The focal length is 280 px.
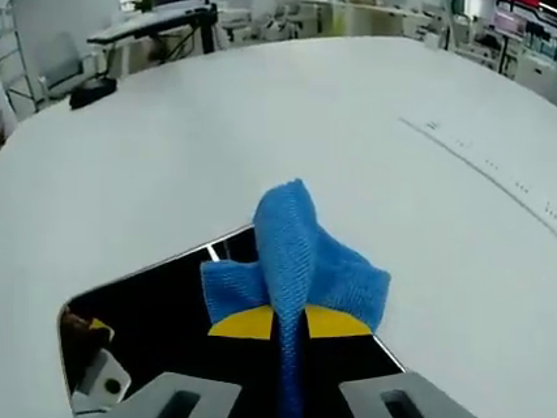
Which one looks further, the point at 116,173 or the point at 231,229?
the point at 116,173

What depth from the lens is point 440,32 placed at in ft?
9.541

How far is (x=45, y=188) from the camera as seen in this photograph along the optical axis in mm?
215

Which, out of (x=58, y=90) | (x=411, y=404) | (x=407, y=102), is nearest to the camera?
(x=411, y=404)

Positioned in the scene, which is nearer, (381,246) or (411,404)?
(411,404)

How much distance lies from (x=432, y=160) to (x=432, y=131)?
63 millimetres

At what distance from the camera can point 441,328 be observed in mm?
121

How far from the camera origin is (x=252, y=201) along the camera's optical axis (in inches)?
7.72

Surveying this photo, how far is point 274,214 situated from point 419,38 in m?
4.818

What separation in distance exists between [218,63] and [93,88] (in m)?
0.246

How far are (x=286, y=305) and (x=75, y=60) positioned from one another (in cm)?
297.0

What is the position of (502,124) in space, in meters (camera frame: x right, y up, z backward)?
(0.333, 0.115, -0.292)

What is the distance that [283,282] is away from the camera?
0.112 meters

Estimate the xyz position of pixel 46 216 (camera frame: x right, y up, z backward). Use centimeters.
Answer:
(-21.3, -1.2, -18.7)

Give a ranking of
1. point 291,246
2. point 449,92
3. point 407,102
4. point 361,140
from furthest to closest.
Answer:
1. point 449,92
2. point 407,102
3. point 361,140
4. point 291,246

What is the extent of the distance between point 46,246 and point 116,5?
14.855ft

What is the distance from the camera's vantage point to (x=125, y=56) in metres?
1.465

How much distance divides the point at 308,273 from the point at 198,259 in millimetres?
71

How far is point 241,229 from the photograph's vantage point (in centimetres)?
17.5

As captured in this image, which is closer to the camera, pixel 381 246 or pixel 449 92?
pixel 381 246

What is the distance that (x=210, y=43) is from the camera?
680mm

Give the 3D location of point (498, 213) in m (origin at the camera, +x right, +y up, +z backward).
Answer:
(0.184, -0.008, -0.176)

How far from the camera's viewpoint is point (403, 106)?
31.1 cm
